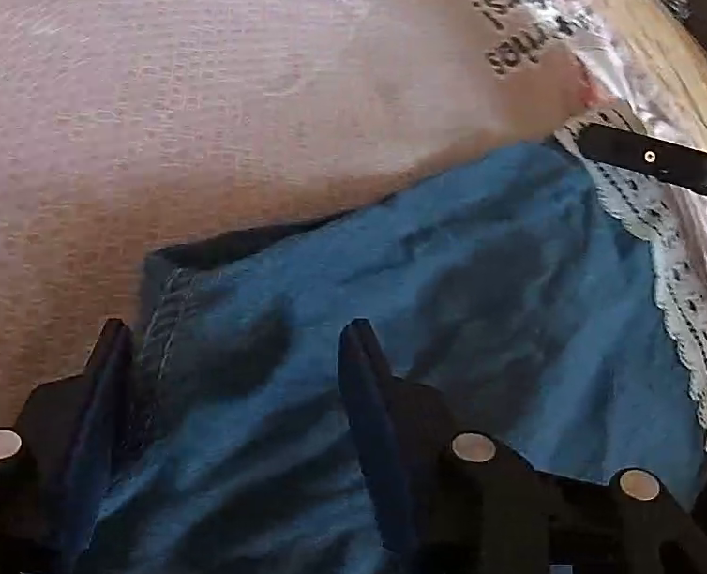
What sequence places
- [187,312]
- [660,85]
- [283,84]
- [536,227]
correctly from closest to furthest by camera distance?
[187,312]
[283,84]
[536,227]
[660,85]

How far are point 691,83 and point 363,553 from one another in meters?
0.783

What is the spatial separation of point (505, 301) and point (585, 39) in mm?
341

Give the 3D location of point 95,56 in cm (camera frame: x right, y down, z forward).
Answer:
(-7.5, -6.7, 14.7)

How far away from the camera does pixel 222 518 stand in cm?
10.7

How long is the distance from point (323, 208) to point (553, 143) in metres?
0.145

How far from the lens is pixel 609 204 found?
26.5cm

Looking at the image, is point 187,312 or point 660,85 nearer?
point 187,312

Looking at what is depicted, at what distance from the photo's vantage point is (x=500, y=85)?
0.292 meters

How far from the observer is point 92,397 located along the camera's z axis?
84mm

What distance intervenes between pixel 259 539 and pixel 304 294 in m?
0.057

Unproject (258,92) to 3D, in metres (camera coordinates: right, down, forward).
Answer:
(-0.031, -0.065, 0.183)

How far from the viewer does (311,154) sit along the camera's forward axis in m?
0.185

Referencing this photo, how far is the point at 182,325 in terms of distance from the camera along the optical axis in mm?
112

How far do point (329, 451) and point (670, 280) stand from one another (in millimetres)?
234

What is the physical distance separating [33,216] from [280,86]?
102 mm

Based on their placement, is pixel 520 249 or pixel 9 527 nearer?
pixel 9 527

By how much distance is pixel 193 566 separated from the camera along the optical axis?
9.9cm

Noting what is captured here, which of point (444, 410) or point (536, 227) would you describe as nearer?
point (444, 410)

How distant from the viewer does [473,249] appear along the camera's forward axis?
18.8 centimetres

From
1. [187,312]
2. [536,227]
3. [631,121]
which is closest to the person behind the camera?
[187,312]

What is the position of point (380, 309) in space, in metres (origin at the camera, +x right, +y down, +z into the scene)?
(0.007, 0.006, 0.153)

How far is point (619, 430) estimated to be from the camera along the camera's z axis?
203 mm
